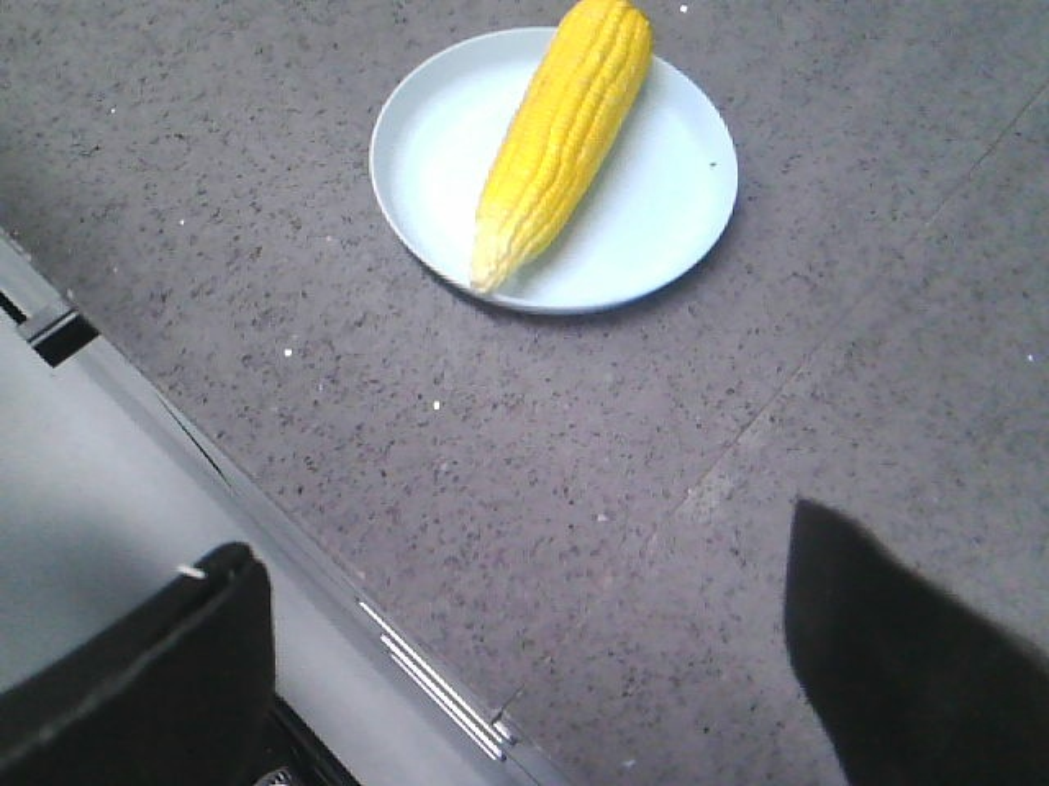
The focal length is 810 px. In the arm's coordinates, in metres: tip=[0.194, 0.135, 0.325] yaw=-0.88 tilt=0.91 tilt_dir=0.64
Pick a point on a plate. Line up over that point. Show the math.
Plate: pixel (653, 212)
Going straight down, the gripper lands at: (508, 763)
Gap right in the picture ~ 0.076 m
Gap up in the picture ~ 0.252 m
Picture right, in the arm's axes = (cos(yaw), sin(yaw)) = (cos(-0.88), sin(-0.88)) = (0.637, -0.771)
Picture up, in the arm's axes = (-sin(yaw), cos(yaw)) = (0.771, 0.637)
Move = gap right * picture right + gap up * picture up = 0.076 * (0.637, -0.771) + 0.252 * (0.771, 0.637) = (0.243, 0.102) m
Goal = tip + move = (0.194, 0.135) + (0.243, 0.102) = (0.437, 0.237) m
Length of the move = sqrt(0.243**2 + 0.102**2) = 0.264 m
Lined up to begin with (within 0.02 m)? 0.264 >= 0.02, so no
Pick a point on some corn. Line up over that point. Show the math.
Corn: pixel (581, 94)
Going straight down, the gripper lands at: (508, 763)
Gap right in the picture ~ 0.036 m
Gap up in the picture ~ 0.280 m
Picture right, in the arm's axes = (cos(yaw), sin(yaw)) = (cos(-0.88), sin(-0.88)) = (0.637, -0.771)
Picture up, in the arm's axes = (-sin(yaw), cos(yaw)) = (0.771, 0.637)
Move = gap right * picture right + gap up * picture up = 0.036 * (0.637, -0.771) + 0.280 * (0.771, 0.637) = (0.239, 0.151) m
Goal = tip + move = (0.194, 0.135) + (0.239, 0.151) = (0.433, 0.286) m
Length of the move = sqrt(0.239**2 + 0.151**2) = 0.283 m
Lined up to begin with (within 0.02 m)? 0.283 >= 0.02, so no
